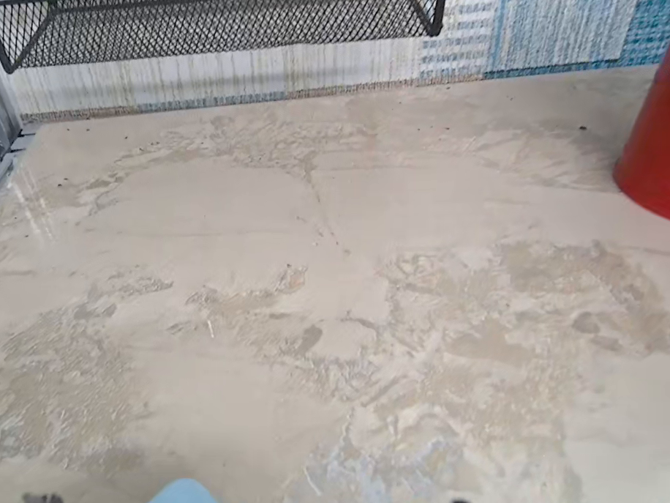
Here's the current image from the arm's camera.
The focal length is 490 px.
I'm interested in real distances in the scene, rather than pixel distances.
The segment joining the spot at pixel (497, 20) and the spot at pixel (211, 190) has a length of 0.33 meters.
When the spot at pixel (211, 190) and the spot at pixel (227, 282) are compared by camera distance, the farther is the spot at pixel (211, 190).
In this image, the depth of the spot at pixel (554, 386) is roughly 0.25 meters.
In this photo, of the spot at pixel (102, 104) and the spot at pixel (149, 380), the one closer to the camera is the spot at pixel (149, 380).
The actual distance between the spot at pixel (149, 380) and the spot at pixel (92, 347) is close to 0.04 meters.
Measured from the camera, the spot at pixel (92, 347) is 0.25 meters away.
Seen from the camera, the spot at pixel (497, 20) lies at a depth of 0.50 meters.
